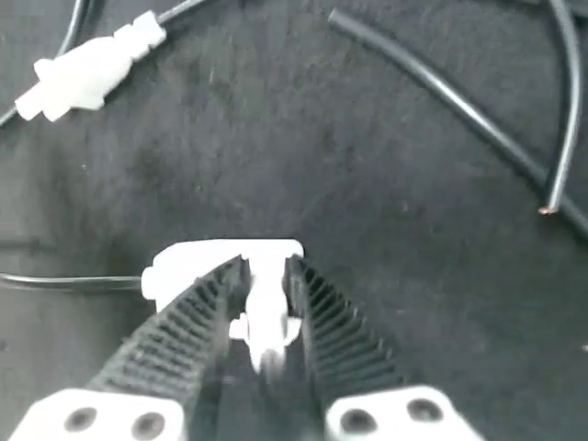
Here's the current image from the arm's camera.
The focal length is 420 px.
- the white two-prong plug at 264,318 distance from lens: 115 millimetres.
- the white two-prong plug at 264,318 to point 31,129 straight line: 106 millimetres.
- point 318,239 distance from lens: 135 millimetres.
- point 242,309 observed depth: 117 millimetres.
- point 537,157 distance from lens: 116 millimetres.
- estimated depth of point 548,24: 107 millimetres.
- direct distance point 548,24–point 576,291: 76 millimetres.
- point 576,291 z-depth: 123 millimetres.
